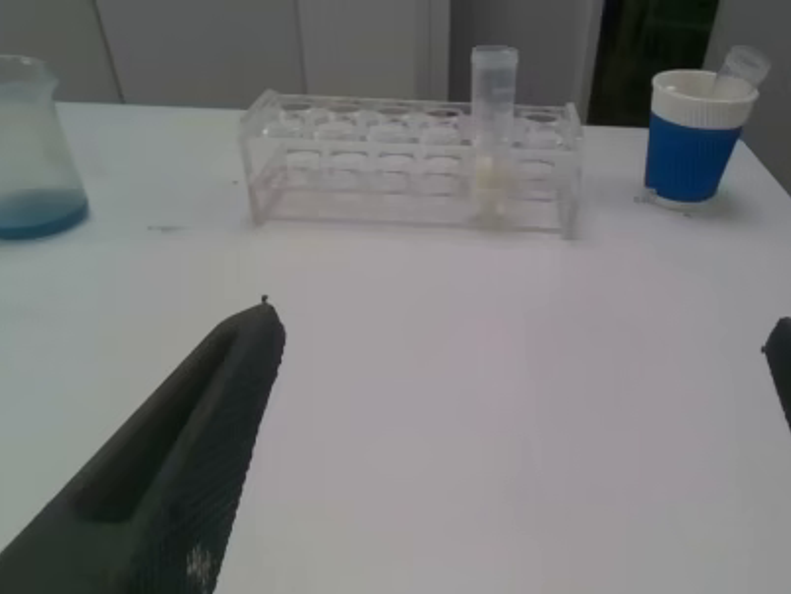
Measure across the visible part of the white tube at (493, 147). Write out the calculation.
Actual size: about 12.2 cm
Endpoints: (493, 46), (493, 227)
Apparent size = 227 - 46 = 181 px
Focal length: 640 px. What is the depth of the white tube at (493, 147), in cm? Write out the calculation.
Depth = focal length * actual size / apparent size = 640 * 12.2 / 181 = 43.1 cm
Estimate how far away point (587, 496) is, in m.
0.284
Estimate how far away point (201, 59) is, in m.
1.307
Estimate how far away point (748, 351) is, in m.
0.371
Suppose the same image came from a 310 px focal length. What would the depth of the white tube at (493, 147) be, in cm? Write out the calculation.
Depth = focal length * actual size / apparent size = 310 * 12.2 / 181 = 20.9 cm
